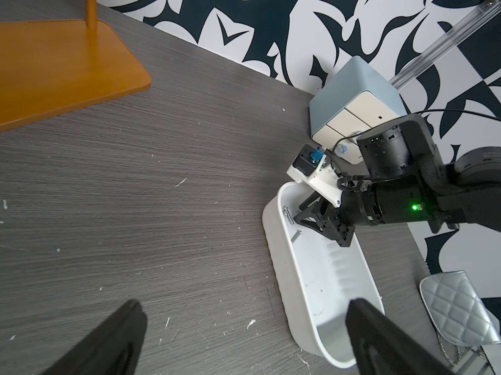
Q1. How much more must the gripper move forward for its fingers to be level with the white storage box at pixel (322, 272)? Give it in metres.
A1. 0.230 m

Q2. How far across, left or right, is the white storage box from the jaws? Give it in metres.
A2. 0.149 m right

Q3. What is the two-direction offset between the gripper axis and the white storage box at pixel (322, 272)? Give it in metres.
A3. 0.149 m right, 0.220 m down

